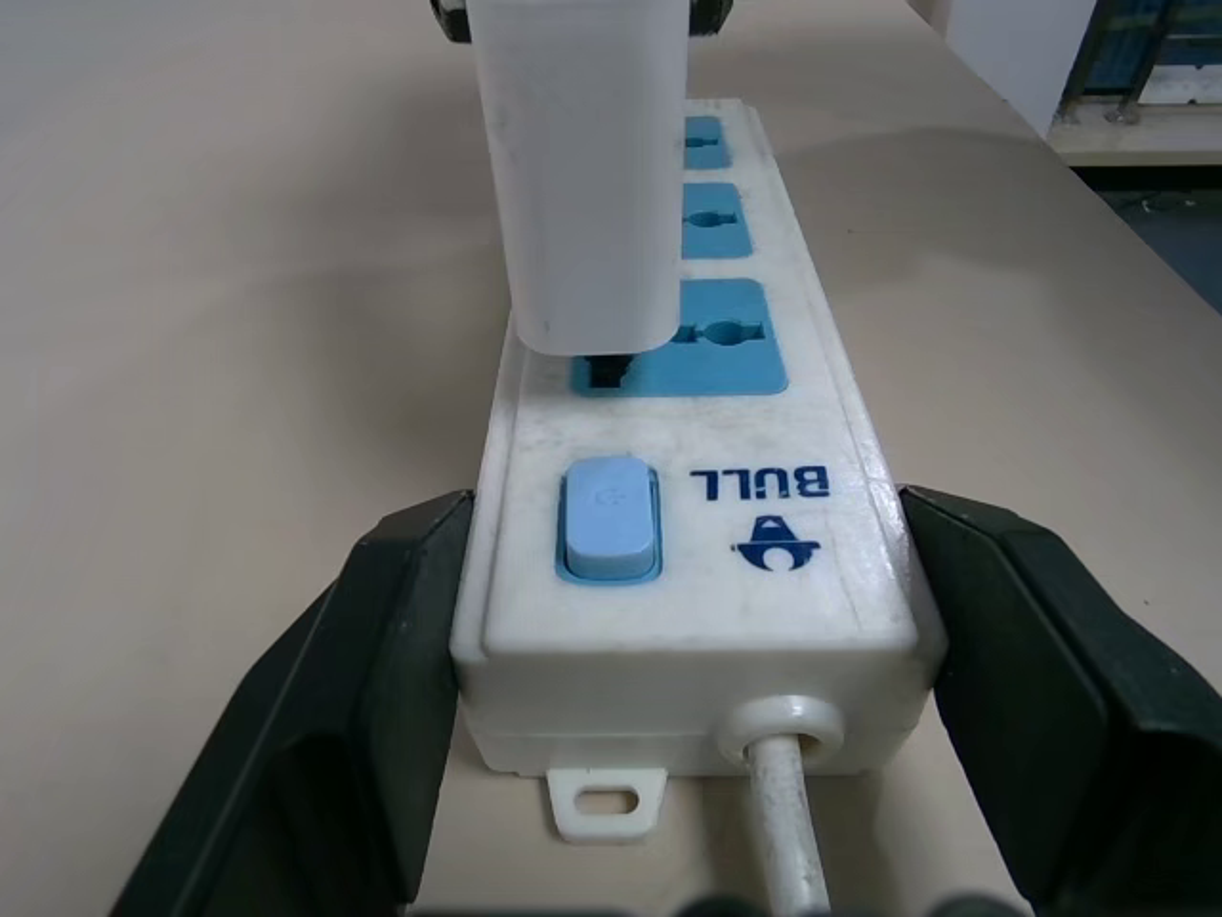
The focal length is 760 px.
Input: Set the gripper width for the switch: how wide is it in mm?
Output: 12mm
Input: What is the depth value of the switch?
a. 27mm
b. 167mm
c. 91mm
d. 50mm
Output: c
